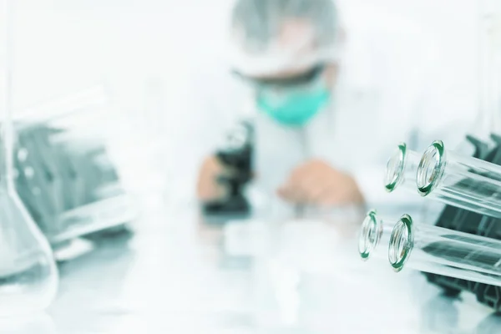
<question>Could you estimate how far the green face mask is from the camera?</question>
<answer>1.89 meters.</answer>
